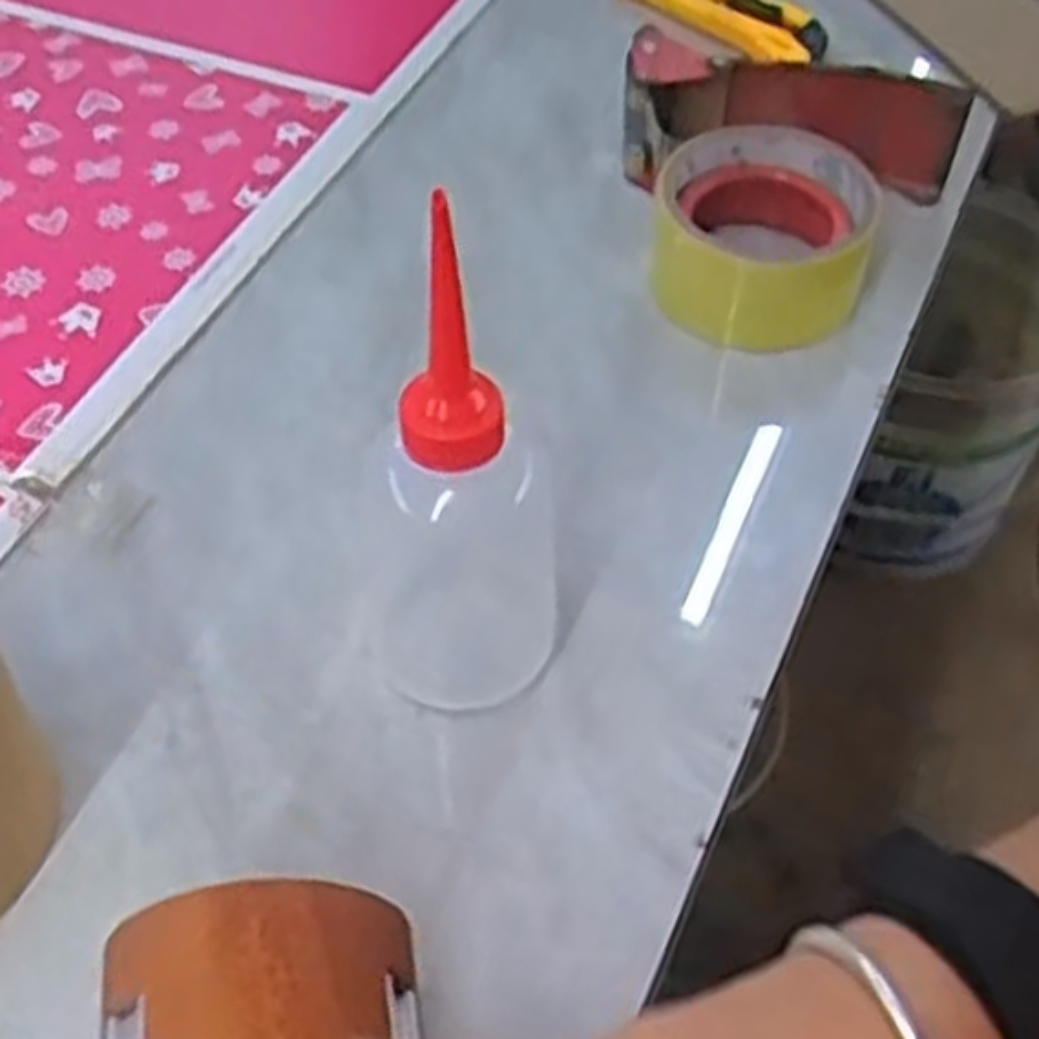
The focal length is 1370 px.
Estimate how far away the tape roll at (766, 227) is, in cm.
57.6
